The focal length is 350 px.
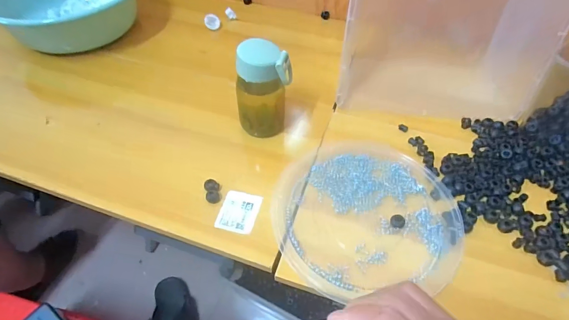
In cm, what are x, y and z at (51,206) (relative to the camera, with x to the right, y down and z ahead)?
(-68.6, 13.8, 103.0)

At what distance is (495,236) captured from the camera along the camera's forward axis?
0.45 m

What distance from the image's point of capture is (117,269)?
919 millimetres

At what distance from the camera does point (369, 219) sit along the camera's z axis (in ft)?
1.48

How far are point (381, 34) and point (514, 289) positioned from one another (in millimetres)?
450

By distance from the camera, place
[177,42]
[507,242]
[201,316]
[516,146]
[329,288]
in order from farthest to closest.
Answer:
1. [201,316]
2. [177,42]
3. [516,146]
4. [507,242]
5. [329,288]

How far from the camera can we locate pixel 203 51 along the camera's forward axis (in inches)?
28.11

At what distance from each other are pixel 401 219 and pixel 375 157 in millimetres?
105

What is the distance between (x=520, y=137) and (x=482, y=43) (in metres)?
0.19

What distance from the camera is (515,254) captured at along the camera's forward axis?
16.94 inches

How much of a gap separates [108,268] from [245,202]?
2.113ft

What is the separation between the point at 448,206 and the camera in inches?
18.33

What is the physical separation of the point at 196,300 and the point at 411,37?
0.77 m

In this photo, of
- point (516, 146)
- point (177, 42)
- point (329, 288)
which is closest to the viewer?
point (329, 288)

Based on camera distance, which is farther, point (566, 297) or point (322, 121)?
point (322, 121)

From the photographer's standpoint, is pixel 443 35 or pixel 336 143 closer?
pixel 336 143

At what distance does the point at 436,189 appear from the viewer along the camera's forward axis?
1.585ft

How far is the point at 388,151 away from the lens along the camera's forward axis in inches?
20.58

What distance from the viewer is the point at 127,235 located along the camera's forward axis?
0.96 meters

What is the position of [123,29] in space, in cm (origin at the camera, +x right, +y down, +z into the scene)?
(-34.5, -27.8, 74.6)

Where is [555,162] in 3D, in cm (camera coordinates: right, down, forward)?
(39.4, 0.3, 50.7)

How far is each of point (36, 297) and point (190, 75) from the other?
2.191 feet

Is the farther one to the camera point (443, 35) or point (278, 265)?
point (443, 35)
